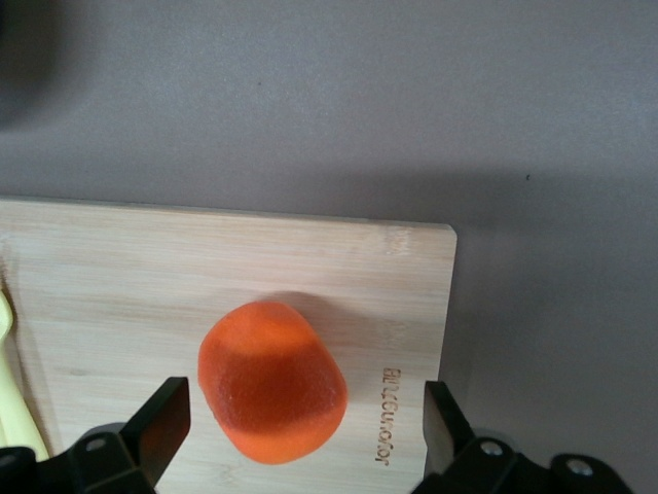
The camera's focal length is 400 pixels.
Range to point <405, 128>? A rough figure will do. Maybe 21 centimeters.
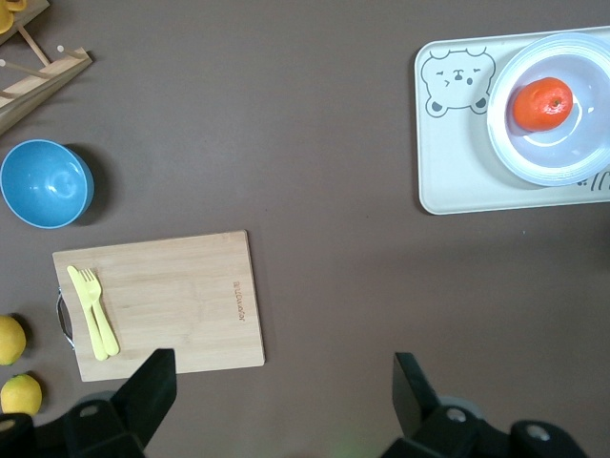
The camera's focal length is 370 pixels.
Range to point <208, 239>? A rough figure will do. Maybe 61 centimeters.
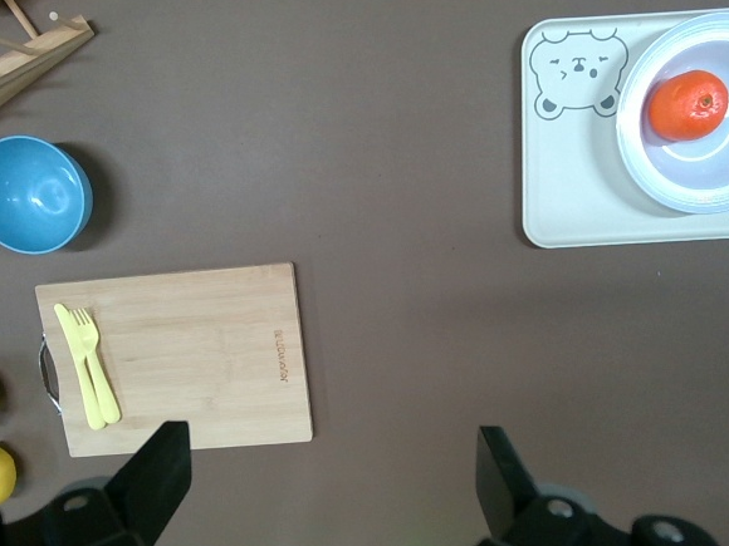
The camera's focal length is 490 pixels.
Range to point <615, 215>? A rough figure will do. Maybe 60 centimeters.
